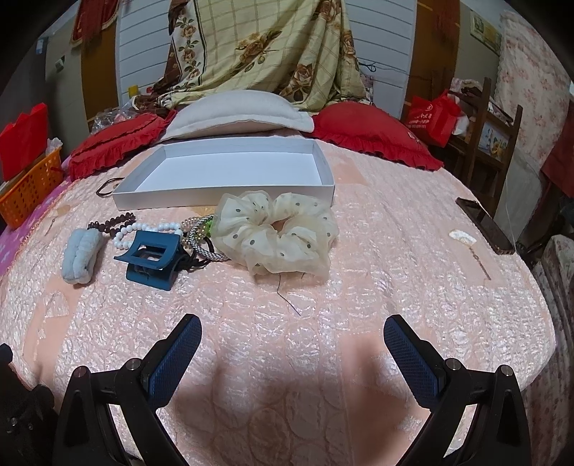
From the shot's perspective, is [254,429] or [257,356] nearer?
[254,429]

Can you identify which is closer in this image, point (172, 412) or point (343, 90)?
point (172, 412)

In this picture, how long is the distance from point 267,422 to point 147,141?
23.19 inches

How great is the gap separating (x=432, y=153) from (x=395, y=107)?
0.39m

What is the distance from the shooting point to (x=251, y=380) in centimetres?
13.9

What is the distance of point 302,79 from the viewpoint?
79.0 centimetres

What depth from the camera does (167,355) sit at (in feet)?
0.22

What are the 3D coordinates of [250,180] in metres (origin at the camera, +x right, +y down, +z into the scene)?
(-0.059, -0.115, 0.329)

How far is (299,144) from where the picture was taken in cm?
41.6

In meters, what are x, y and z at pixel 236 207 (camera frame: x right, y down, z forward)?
(-0.051, -0.045, 0.207)

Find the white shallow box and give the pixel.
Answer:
(222,190)

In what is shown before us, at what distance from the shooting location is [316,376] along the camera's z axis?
5.63 inches

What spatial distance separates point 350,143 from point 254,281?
446 millimetres

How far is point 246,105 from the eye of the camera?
0.46m

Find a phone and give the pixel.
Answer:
(484, 224)

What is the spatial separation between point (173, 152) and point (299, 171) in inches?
11.32

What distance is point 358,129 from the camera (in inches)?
18.83

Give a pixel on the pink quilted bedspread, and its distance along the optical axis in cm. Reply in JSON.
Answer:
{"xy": [394, 258], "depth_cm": 23.0}

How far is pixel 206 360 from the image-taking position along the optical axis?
14.5 centimetres

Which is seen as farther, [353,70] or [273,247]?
[353,70]

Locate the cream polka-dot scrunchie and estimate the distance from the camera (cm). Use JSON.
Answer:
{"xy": [276, 233], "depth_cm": 18.8}
